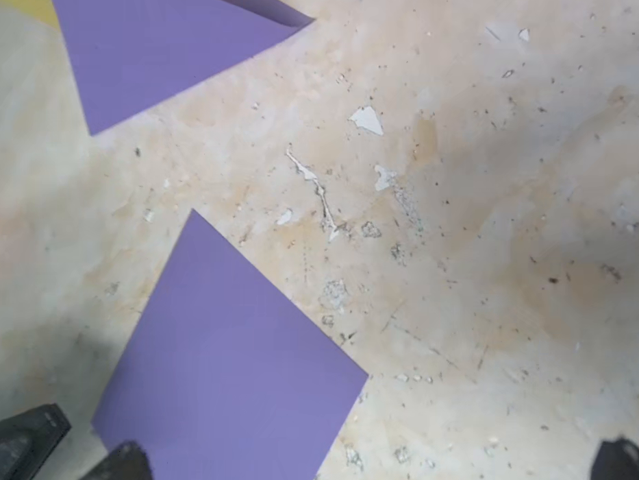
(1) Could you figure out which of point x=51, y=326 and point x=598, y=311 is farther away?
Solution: point x=51, y=326
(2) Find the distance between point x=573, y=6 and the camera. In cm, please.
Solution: 16.7
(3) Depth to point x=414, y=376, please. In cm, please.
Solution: 19.3
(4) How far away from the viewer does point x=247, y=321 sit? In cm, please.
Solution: 24.8
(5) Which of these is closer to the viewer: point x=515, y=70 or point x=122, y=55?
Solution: point x=515, y=70
